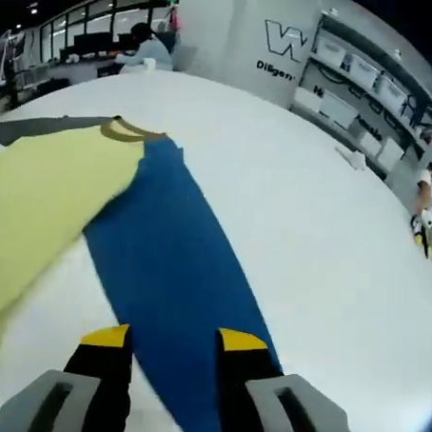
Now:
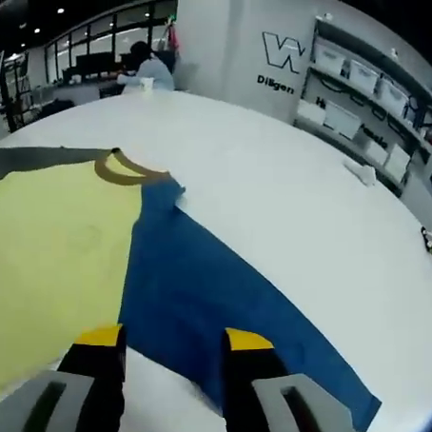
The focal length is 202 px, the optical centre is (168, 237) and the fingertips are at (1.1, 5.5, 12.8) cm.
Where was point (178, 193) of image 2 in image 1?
[176, 151]
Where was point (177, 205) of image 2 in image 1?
[177, 162]
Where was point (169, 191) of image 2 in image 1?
[168, 149]
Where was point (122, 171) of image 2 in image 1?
[125, 132]
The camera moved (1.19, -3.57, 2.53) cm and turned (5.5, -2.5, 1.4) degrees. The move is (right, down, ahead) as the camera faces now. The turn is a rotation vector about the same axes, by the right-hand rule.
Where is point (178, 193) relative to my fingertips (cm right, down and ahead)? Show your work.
In image 1: (176, 151)
Lens distortion: too large to triangulate
Depth ≈ 24.6 cm
Right of the camera = (x − centre x) × depth / focal length = (178 − 168) × 24.6 / 202 = 1.2 cm
Down from the camera = (y − centre y) × depth / focal length = (193 − 237) × 24.6 / 202 = -5.4 cm
Offset = (right, down, depth) − fingertips = (1.2, -5.4, 24.6) − (1.1, 5.5, 12.8) = (0.1, -10.9, 11.8) cm
Between the fingers? no
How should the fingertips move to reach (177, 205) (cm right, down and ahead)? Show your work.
In image 1: (177, 162)
Lens distortion: too large to triangulate
Depth ≈ 24.4 cm
Right of the camera = (x − centre x) × depth / focal length = (177 − 168) × 24.4 / 202 = 1.1 cm
Down from the camera = (y − centre y) × depth / focal length = (205 − 237) × 24.4 / 202 = -3.9 cm
Offset = (right, down, depth) − fingertips = (1.1, -3.9, 24.4) − (1.1, 5.5, 12.8) = (0.0, -9.4, 11.6) cm
Between the fingers? no
